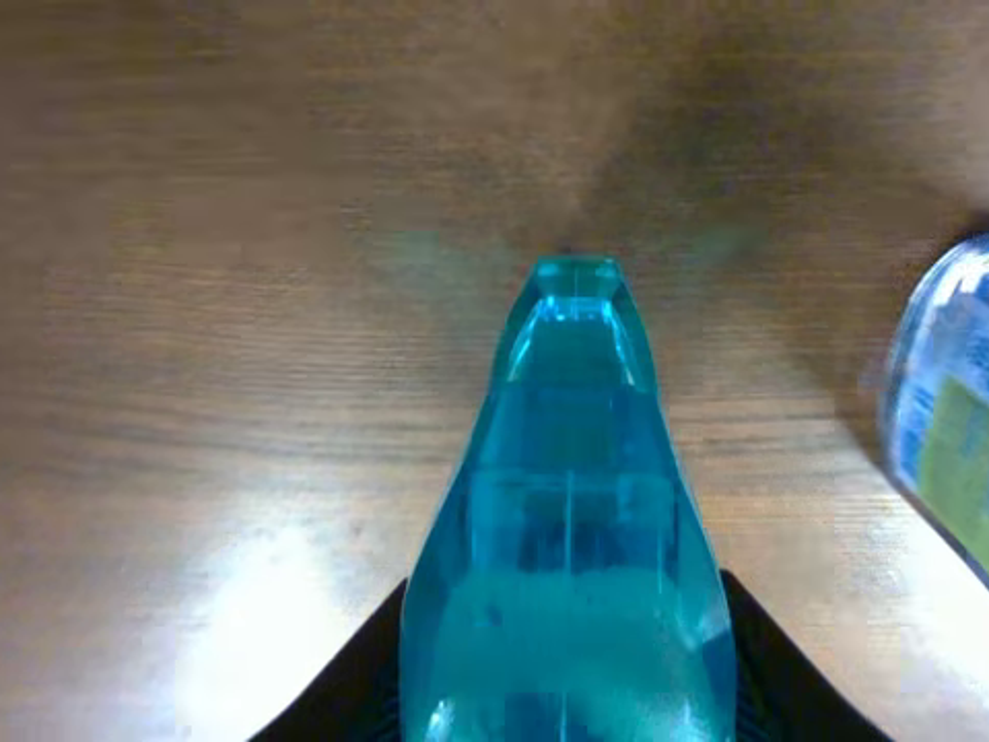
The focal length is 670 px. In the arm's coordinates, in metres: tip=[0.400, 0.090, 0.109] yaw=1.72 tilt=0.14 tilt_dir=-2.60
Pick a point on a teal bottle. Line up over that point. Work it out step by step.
Teal bottle: pixel (567, 646)
Where the gripper would land: (592, 359)
Offset right in the picture ≈ 0.002 m
Offset up in the picture ≈ 0.017 m, ignoring height (the point only appears below the landing spot because of the viewpoint)
Picture right, in the arm's axes = (cos(yaw), sin(yaw)) = (cos(1.72), sin(1.72)) = (-0.149, 0.989)
Picture up, in the arm's axes = (-sin(yaw), cos(yaw)) = (-0.989, -0.149)
Move = offset right * picture right + offset up * picture up = 0.002 * (-0.149, 0.989) + 0.017 * (-0.989, -0.149) = (-0.017, -0.001) m
Goal = tip + move = (0.400, 0.090) + (-0.017, -0.001) = (0.383, 0.089) m
Length of the move = sqrt((-0.017)^2 + (-0.001)^2) = 0.017 m
Lined up before the move (within 0.02 m)? 0.017 < 0.02, so yes
